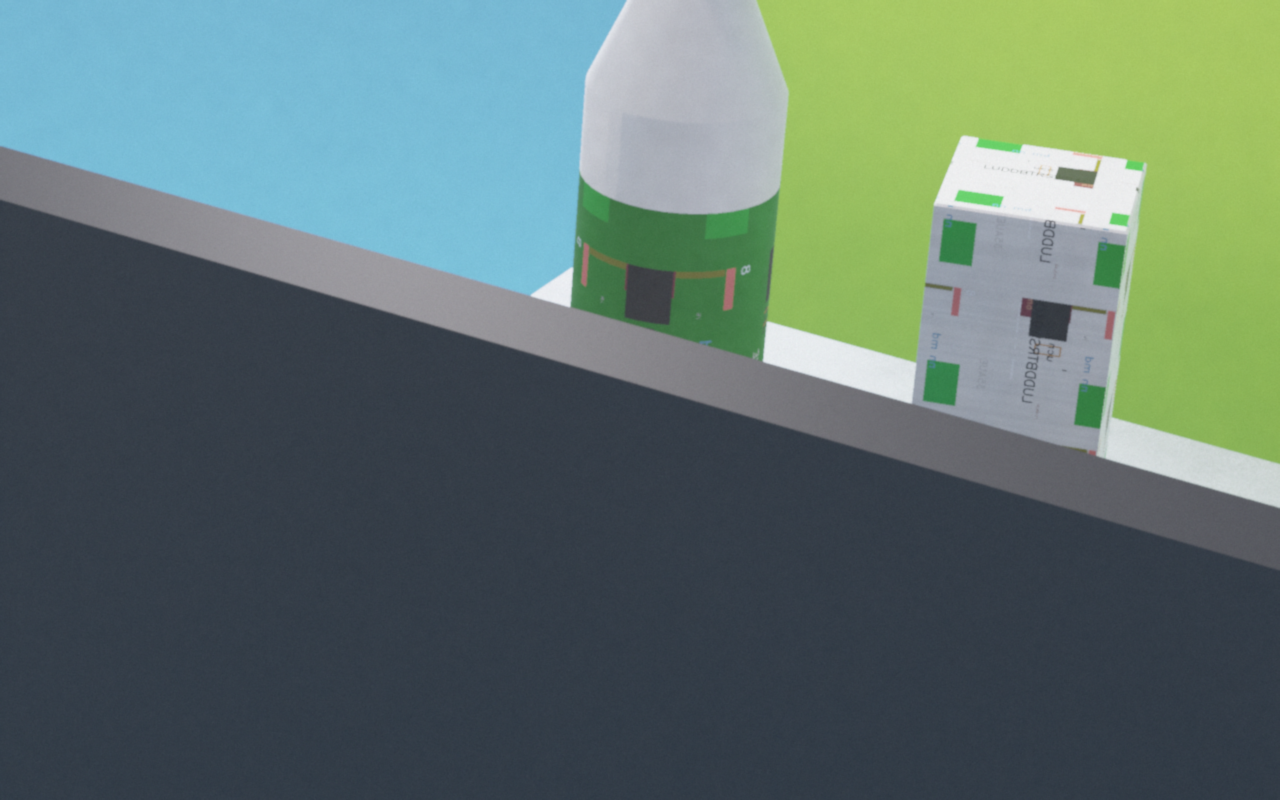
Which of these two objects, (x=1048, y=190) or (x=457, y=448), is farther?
(x=1048, y=190)

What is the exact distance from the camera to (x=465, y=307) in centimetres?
61.9

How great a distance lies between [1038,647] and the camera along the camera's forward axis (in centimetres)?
57.9

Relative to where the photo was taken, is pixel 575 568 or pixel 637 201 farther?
pixel 637 201

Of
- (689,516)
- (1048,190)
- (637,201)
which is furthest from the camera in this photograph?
(637,201)

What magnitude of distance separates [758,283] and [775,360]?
0.719 ft

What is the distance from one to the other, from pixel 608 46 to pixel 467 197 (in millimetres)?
1973

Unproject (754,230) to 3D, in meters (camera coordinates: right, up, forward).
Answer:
(0.043, 0.063, 1.389)

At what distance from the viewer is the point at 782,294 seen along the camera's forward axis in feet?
5.957

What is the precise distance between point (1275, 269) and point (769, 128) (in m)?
0.397

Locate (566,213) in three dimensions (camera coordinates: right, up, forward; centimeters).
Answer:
(-6.6, 16.7, 332.8)

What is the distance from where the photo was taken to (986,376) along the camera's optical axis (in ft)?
4.187

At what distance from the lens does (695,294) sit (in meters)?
1.387

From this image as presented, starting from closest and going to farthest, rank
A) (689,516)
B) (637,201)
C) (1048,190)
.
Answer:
(689,516) < (1048,190) < (637,201)

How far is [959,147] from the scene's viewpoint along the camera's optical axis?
130.3cm

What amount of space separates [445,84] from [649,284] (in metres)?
2.235

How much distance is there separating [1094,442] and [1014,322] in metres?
0.051

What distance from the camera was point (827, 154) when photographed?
1776mm

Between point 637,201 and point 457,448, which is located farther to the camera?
point 637,201

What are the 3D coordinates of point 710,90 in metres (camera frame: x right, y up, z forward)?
(0.026, 0.113, 1.357)

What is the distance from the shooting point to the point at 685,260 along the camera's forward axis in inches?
54.34

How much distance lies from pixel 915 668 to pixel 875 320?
1209 mm

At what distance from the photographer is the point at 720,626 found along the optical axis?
1.990 ft
